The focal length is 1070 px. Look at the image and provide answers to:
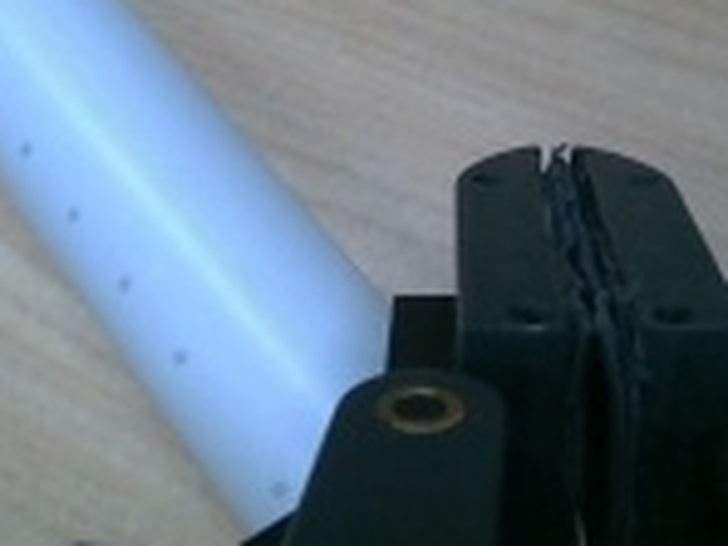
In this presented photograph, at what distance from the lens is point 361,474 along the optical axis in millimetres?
66

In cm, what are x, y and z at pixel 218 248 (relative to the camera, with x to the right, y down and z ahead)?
(-1.3, -0.2, 9.8)

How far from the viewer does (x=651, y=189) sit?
9.1cm

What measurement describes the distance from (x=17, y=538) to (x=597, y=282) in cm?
7.8

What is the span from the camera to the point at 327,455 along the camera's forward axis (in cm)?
6.8

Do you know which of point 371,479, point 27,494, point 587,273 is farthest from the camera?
point 27,494

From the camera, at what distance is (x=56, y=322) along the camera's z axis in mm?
136

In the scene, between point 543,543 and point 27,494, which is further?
point 27,494

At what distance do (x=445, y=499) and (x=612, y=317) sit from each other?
0.02 metres

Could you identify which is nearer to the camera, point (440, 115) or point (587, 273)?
point (587, 273)

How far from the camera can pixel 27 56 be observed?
133mm

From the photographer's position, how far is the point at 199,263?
9.8 cm

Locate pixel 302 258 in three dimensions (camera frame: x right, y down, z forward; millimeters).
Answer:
(-5, -1, 99)

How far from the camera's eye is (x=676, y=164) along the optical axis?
129 mm

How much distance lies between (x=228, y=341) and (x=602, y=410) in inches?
1.31

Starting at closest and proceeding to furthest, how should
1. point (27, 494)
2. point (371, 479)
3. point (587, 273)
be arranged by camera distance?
point (371, 479) < point (587, 273) < point (27, 494)

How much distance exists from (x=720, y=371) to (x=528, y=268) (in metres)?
0.02

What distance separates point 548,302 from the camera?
0.258 ft

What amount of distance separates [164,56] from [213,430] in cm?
5.5

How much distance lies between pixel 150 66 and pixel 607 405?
7.1 centimetres

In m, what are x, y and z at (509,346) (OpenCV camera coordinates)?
(0.011, 0.005, 0.077)

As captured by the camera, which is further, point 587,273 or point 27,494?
point 27,494

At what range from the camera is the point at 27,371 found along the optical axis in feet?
0.44
